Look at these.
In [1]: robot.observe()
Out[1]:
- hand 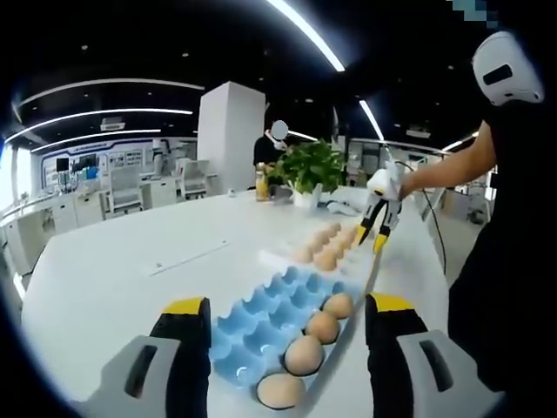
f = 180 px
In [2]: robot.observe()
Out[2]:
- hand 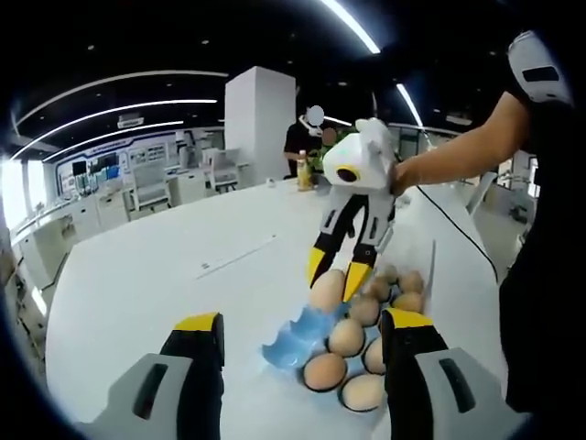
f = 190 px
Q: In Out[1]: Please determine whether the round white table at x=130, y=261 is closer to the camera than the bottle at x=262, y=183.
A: Yes
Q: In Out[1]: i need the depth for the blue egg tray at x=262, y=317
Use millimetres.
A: 210mm
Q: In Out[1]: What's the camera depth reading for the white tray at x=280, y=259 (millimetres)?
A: 376mm
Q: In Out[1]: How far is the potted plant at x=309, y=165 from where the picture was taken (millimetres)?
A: 787mm
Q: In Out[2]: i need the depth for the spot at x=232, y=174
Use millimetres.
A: 2716mm
